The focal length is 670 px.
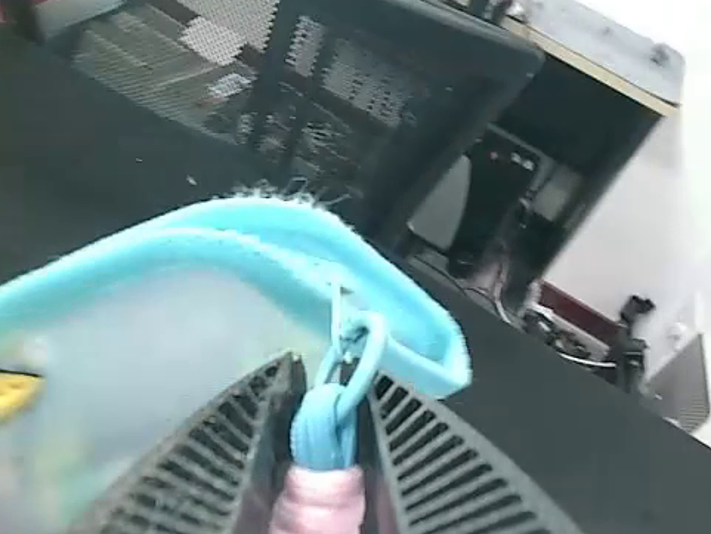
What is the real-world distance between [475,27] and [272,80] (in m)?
0.18

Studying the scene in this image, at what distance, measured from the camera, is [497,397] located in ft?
1.49

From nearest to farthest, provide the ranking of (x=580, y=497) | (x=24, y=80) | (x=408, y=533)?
1. (x=408, y=533)
2. (x=580, y=497)
3. (x=24, y=80)

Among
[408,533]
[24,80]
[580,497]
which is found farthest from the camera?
[24,80]

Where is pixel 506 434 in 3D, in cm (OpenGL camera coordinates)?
(9.8, -10.8, -43.3)

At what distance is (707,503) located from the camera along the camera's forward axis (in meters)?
0.44

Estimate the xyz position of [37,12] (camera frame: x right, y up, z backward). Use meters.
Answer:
(-0.289, 0.232, -0.616)

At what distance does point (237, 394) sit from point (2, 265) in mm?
357

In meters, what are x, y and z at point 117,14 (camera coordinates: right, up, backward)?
(-0.209, 0.223, -0.594)

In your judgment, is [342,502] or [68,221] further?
[68,221]

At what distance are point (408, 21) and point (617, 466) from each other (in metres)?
0.35

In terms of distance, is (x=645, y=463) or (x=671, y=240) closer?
(x=645, y=463)

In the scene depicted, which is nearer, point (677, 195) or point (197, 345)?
point (197, 345)

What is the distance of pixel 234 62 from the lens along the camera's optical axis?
1.909 ft

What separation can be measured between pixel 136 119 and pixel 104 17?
110mm

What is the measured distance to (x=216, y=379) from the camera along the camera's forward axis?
0.15 m

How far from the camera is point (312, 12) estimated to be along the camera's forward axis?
519 millimetres

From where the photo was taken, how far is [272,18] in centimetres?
53.9

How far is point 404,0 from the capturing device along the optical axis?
494mm

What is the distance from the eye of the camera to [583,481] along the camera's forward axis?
0.42 m

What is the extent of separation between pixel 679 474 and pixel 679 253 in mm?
1182

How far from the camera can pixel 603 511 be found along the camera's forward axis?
1.352ft

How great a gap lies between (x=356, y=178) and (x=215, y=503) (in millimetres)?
541
